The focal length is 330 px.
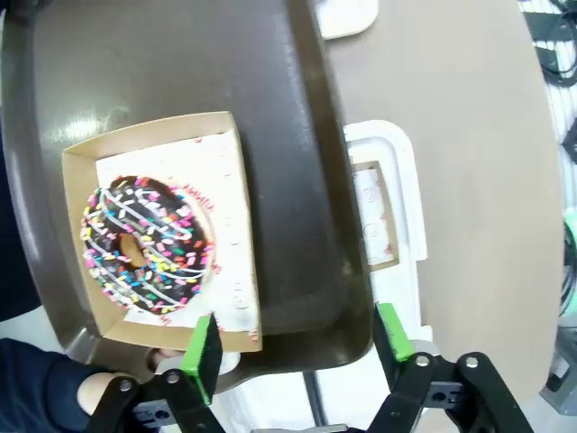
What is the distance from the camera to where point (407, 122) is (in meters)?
0.384

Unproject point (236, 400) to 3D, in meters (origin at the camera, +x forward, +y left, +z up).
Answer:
(0.467, 0.082, -0.290)

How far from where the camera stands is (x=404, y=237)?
0.393 metres

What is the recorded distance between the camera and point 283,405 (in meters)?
0.480

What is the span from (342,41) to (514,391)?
25.06 inches

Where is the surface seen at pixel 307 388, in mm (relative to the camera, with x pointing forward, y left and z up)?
(251, -17, -142)

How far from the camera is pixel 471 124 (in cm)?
37.1

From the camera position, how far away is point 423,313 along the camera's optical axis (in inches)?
16.68

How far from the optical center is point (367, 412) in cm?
44.8

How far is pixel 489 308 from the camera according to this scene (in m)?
0.409

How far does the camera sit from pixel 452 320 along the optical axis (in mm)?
420

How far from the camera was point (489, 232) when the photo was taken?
39.2 centimetres

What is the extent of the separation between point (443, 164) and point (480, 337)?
271 mm

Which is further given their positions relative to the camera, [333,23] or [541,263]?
[541,263]

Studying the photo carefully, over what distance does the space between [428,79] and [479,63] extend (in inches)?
3.31

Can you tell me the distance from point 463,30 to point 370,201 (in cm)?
27.8

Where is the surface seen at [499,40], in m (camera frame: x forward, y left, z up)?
(0.340, -0.298, 0.254)

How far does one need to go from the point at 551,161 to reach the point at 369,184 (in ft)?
0.944

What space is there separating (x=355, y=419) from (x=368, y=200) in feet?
1.141
